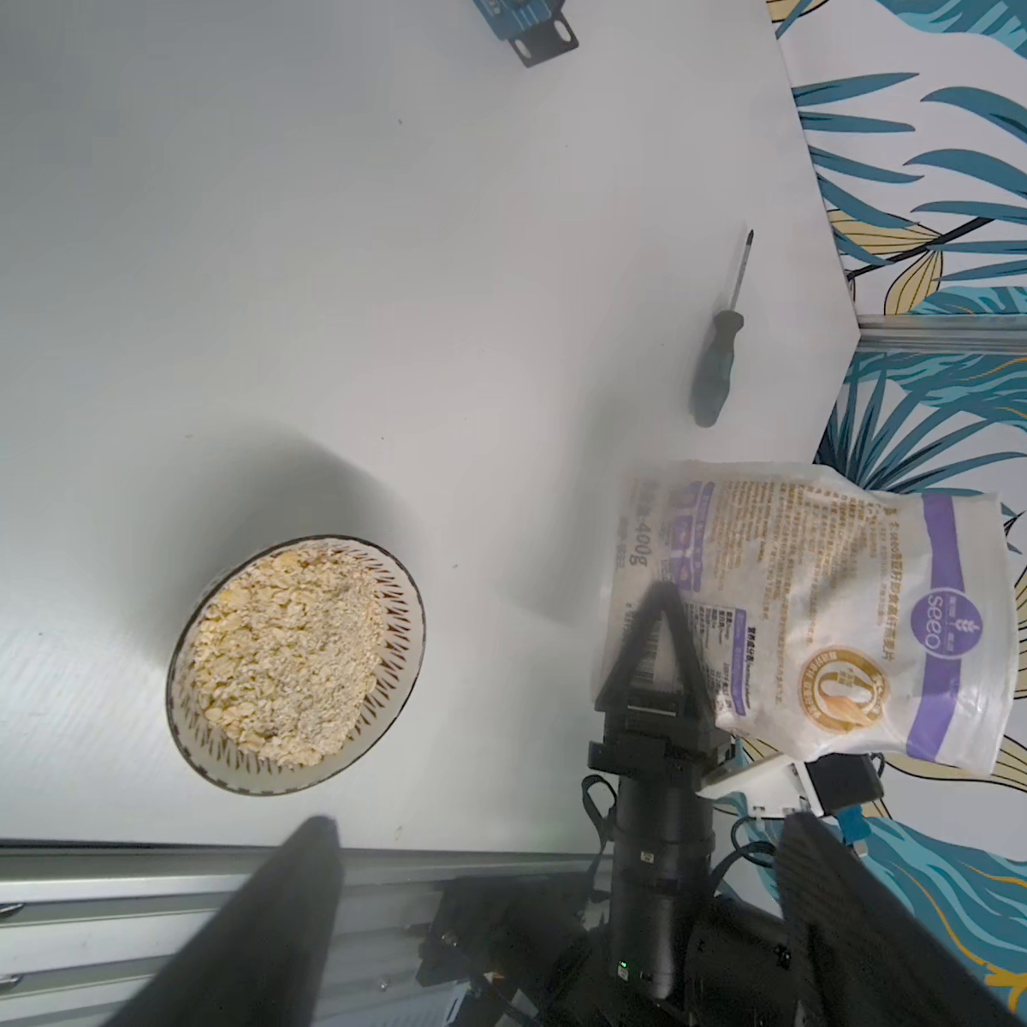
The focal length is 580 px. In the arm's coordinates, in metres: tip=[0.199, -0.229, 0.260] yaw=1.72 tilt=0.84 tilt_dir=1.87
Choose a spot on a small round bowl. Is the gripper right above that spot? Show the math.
Small round bowl: pixel (212, 754)
Spot straight below the gripper: (139, 495)
Offset right in the image ≈ -0.007 m (measured in the arm's xy plane; from this camera angle, the point appears right of the landing spot)
Offset up in the image ≈ -0.095 m
Image right, in the arm's axes = (cos(yaw), sin(yaw)) = (cos(1.72), sin(1.72)) = (-0.149, 0.989)
Image up, in the arm's axes = (-sin(yaw), cos(yaw)) = (-0.989, -0.149)
Move = offset right × image right + offset up × image up = -0.007 × (-0.149, 0.989) + (-0.095) × (-0.989, -0.149) = (0.095, 0.007) m
New position = tip + move = (0.199, -0.229) + (0.095, 0.007) = (0.294, -0.222) m
Length of the move = √(0.095² + 0.007²) = 0.095 m
Lined up (within 0.02 m)? 0.095 ≥ 0.02, so no
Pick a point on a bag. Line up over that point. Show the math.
Bag: pixel (845, 590)
Spot straight below the gripper: (139, 495)
Offset right in the image ≈ 0.235 m
Offset up in the image ≈ -0.056 m
Image right, in the arm's axes = (cos(yaw), sin(yaw)) = (cos(1.72), sin(1.72)) = (-0.149, 0.989)
Image up, in the arm's axes = (-sin(yaw), cos(yaw)) = (-0.989, -0.149)
Move = offset right × image right + offset up × image up = 0.235 × (-0.149, 0.989) + (-0.056) × (-0.989, -0.149) = (0.020, 0.241) m
New position = tip + move = (0.199, -0.229) + (0.020, 0.241) = (0.219, 0.012) m
Length of the move = √(0.020² + 0.241²) = 0.242 m
Lined up already (within 0.02 m)? 0.242 ≥ 0.02, so no
